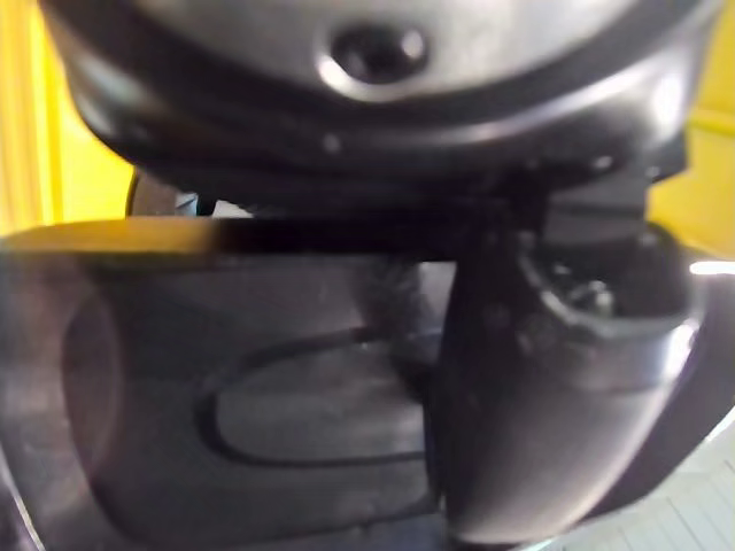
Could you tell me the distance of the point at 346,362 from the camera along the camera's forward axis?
0.08 metres

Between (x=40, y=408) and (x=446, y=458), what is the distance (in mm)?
102

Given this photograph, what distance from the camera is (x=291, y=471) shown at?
96mm

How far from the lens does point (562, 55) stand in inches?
1.77

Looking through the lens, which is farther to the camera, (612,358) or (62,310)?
(62,310)

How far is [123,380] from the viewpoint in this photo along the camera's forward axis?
85 mm

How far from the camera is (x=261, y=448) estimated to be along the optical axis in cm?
9.1

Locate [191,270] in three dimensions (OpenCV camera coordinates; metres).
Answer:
(-0.039, -0.005, 0.070)

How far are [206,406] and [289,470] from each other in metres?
0.03

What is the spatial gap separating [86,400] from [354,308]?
0.242 feet

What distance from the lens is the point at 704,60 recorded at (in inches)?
1.81

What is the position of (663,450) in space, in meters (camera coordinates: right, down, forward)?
(0.122, 0.068, 0.148)

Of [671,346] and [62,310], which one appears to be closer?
[671,346]

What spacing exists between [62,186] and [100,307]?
26.1cm

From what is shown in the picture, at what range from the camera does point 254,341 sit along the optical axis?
7.8cm

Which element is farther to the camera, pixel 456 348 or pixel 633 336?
pixel 456 348

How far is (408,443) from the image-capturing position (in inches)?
3.61

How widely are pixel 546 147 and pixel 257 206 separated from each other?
0.05 meters

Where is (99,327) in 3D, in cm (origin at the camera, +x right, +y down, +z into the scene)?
(-6.4, 0.8, 7.8)

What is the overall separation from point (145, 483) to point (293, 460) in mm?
45

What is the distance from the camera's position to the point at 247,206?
71mm
